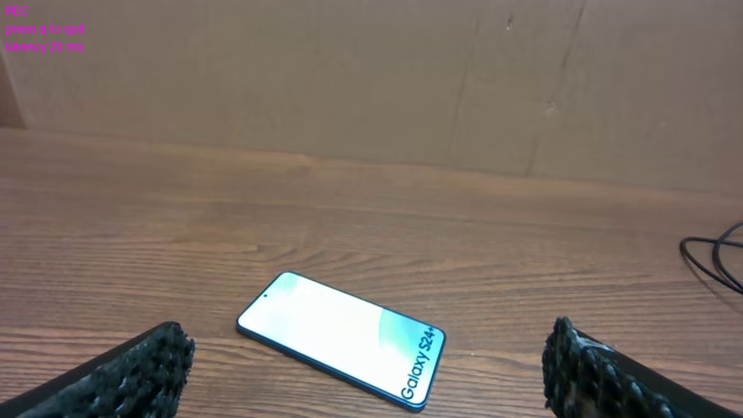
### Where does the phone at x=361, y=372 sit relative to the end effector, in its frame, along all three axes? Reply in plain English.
You'd move 0.7 cm to the left, 15.2 cm down and 12.1 cm forward.

